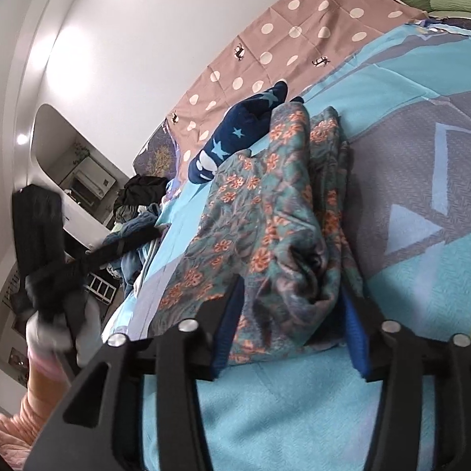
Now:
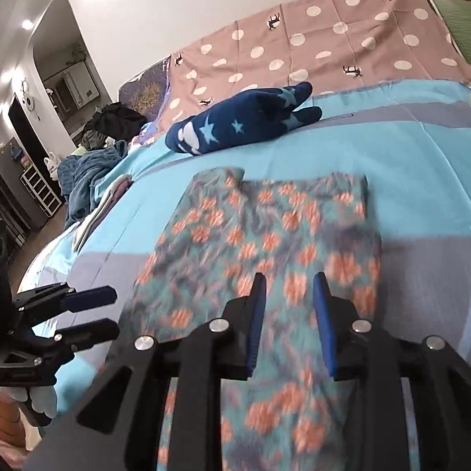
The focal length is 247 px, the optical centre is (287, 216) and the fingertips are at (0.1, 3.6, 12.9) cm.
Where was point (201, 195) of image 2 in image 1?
[224, 177]
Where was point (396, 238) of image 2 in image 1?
[364, 129]
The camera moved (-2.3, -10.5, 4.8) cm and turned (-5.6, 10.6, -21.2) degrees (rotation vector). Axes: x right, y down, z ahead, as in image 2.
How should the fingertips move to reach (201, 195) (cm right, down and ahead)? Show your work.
Same point in image 1: (224, 177)
Lens distortion: small
Corrected for the turn = (224, 177) rotated by (5.6, -10.6, 21.2) degrees = (196, 118)
Parallax in y = 118 - 195 = -77 px
Pixels from centre = 118 - 216 = -98 px
Depth = (focal length · move down - pixels from centre · move ahead) / parallax = (247 · (-10.5) - (-98) · 4.8) / (-77) = (-2593.5 - (-470.4)) / (-77) = -2123.1 / (-77) = 27.6 cm
Right of the camera ≈ -10.0 cm
Down from the camera ≈ -2.4 cm
Offset = (right, down, depth) - fingertips = (-10.0, -2.4, 27.6) - (0.1, 3.6, 12.9) = (-10.1, -6.0, 14.7) cm
If I closed now, would that point be between the fingertips? no
